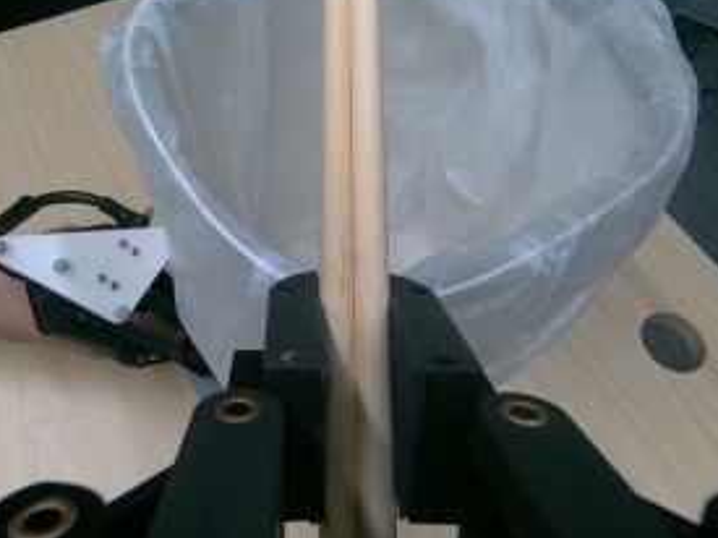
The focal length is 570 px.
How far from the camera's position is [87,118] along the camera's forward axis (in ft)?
1.593

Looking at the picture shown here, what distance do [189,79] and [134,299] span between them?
0.113m

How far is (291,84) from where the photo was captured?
31.4cm

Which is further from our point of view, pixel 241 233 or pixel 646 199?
pixel 646 199

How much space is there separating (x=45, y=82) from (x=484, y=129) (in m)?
0.413

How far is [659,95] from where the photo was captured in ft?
0.767

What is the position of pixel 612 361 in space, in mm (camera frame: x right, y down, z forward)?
(187, 70, 448)

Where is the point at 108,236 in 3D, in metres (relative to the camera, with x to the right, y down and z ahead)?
(-0.126, -0.016, 0.273)

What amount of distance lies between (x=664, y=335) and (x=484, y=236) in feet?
0.699

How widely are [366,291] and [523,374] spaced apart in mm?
363

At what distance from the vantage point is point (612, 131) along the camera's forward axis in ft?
0.839

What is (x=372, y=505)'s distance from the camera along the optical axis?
8.1 cm

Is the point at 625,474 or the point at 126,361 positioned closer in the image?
the point at 126,361

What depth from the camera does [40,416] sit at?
362mm

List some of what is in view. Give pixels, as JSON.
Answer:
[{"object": "clear plastic bag", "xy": [468, 160]}, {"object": "chopsticks", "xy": [351, 121]}]

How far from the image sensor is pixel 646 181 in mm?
209

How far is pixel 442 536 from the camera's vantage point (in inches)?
14.54

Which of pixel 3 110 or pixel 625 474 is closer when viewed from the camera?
pixel 625 474
